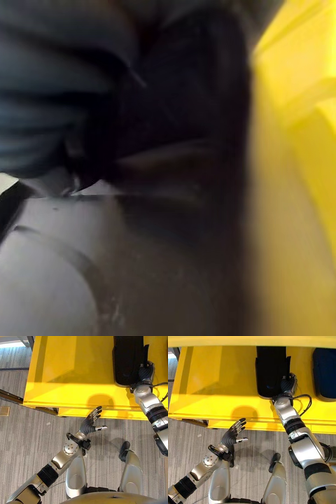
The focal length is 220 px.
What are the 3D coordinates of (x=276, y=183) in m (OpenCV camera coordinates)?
(0.042, 0.006, 0.093)

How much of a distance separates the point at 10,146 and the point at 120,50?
4.7 cm

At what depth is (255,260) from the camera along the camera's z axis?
0.08 m

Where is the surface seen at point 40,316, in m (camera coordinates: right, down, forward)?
(-0.056, 0.065, 0.089)

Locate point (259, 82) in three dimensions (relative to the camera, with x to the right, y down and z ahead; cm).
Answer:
(4.1, -3.9, 10.9)

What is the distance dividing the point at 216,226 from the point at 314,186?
40 mm

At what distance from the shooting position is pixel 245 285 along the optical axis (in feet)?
0.25

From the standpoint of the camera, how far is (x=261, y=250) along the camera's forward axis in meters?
0.08

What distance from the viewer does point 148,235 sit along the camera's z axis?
0.315 feet

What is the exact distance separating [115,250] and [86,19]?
86 mm

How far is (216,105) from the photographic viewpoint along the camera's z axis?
0.11m

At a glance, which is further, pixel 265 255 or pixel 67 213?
pixel 67 213

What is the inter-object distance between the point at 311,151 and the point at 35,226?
0.14 m

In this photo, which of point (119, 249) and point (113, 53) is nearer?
point (113, 53)

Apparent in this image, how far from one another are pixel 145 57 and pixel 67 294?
10.6 centimetres

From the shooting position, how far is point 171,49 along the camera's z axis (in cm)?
10.0

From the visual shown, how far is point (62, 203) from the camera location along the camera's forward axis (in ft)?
0.40

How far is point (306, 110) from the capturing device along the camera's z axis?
0.10 meters

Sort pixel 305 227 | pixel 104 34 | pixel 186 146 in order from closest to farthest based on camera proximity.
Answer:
pixel 104 34 → pixel 305 227 → pixel 186 146

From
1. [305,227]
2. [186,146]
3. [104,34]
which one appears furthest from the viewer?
[186,146]

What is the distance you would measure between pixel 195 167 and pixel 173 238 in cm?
3.5

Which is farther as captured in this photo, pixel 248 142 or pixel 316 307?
pixel 248 142

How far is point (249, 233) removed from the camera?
0.09m
